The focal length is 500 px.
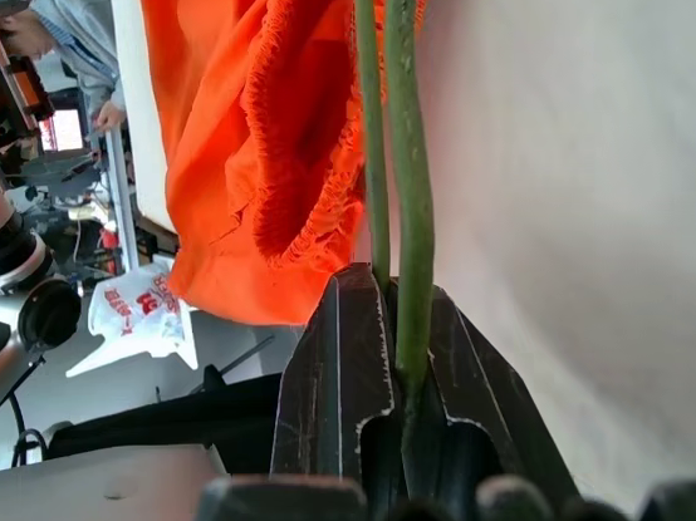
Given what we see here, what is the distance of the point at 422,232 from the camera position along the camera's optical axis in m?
0.06

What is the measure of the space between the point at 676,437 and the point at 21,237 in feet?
1.39

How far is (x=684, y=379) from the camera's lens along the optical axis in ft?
0.29

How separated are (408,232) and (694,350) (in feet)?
0.20

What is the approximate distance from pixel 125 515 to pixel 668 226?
29.5 centimetres

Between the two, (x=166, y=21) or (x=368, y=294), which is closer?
(x=368, y=294)

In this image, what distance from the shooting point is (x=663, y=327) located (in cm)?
9.1

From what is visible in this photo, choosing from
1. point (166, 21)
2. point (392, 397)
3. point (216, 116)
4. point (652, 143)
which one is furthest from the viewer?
point (166, 21)

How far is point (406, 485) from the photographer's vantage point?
0.208 feet

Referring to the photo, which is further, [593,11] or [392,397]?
[593,11]

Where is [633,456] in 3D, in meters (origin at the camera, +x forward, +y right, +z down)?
(0.100, 0.058, 0.040)

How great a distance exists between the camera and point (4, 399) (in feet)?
1.25

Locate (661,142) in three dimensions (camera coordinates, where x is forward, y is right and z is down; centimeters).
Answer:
(8.7, 5.6, -2.1)

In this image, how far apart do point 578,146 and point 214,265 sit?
0.588ft

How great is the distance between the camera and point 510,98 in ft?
0.37

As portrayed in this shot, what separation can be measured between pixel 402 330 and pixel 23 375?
16.75 inches

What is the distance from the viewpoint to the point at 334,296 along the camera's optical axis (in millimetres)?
76

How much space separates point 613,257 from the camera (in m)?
0.10

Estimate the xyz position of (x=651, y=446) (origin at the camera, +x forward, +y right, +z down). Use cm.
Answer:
(9.6, 5.9, 3.6)

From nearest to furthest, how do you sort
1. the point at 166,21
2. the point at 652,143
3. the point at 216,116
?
the point at 652,143 → the point at 216,116 → the point at 166,21

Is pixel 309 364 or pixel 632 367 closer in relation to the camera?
pixel 309 364

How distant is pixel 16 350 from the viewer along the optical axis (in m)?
0.38
